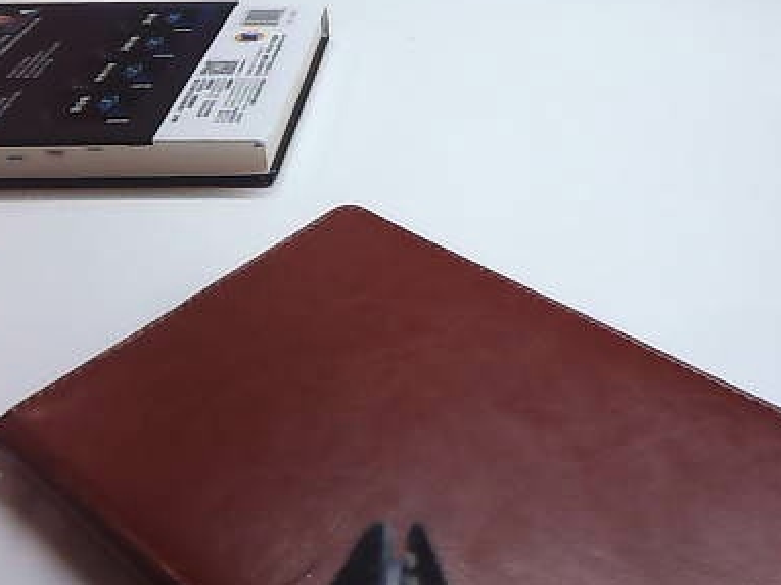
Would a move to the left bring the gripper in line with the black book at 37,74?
Yes.

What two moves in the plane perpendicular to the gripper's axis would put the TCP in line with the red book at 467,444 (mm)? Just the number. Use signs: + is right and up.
(+4, -122)

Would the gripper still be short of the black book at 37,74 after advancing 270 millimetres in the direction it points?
Yes.

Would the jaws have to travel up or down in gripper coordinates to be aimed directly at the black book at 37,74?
down

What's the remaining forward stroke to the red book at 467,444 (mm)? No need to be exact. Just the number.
120

